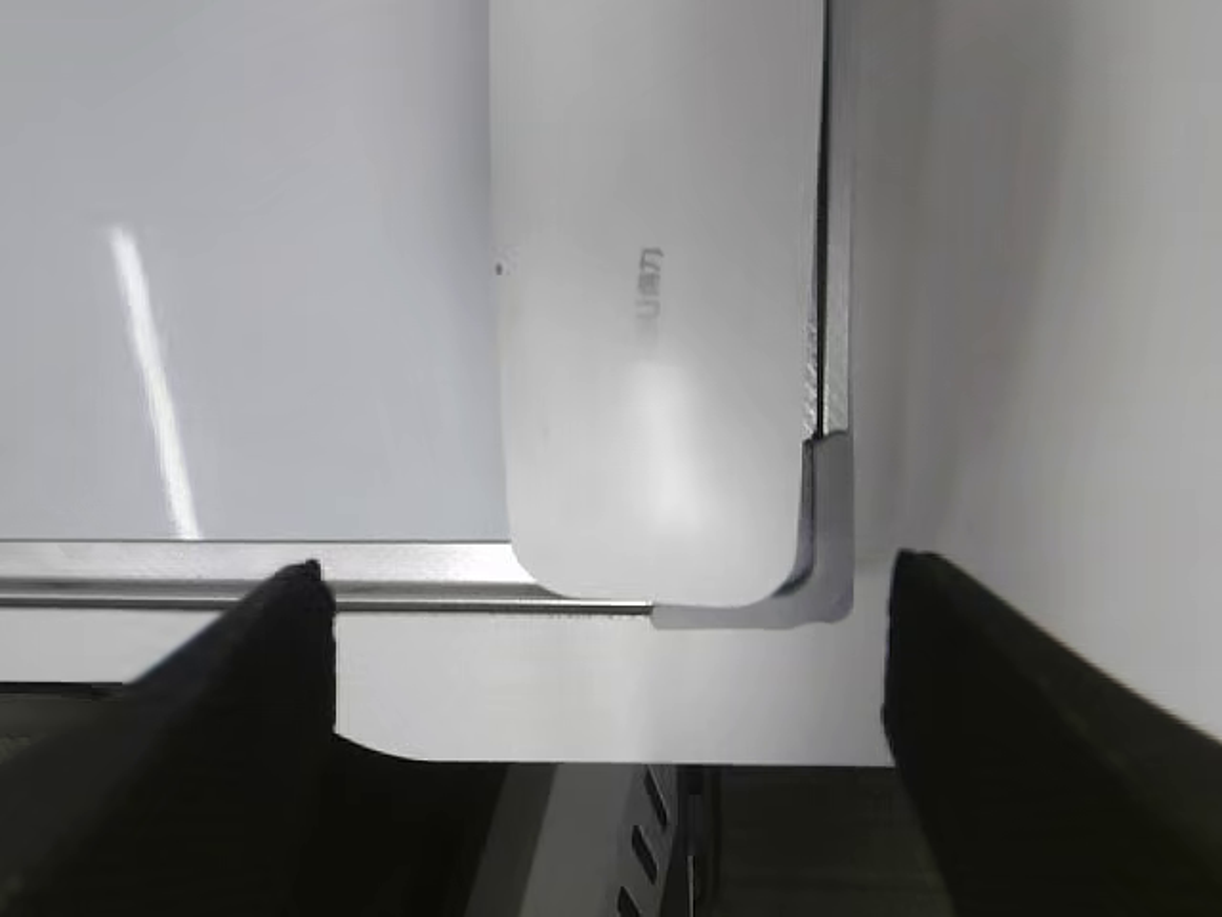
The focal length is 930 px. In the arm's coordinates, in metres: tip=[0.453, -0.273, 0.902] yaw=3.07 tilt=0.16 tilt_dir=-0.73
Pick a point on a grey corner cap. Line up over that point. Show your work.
Grey corner cap: pixel (812, 554)
Spot straight below the gripper: (648, 415)
Offset right in the picture ≈ 0.038 m
Offset up in the picture ≈ -0.038 m
Picture right, in the arm's axes = (cos(yaw), sin(yaw)) = (cos(3.07), sin(3.07)) = (-0.997, 0.072)
Picture up, in the arm's axes = (-sin(yaw), cos(yaw)) = (-0.072, -0.997)
Move = offset right × picture right + offset up × picture up = 0.038 × (-0.997, 0.072) + (-0.038) × (-0.072, -0.997) = (-0.035, 0.041) m
Target = tip + move = (0.453, -0.273) + (-0.035, 0.041) = (0.418, -0.232) m
Length of the move = √((-0.035)² + 0.041²) = 0.054 m
Lined up to begin with (within 0.02 m)? 0.054 ≥ 0.02, so no
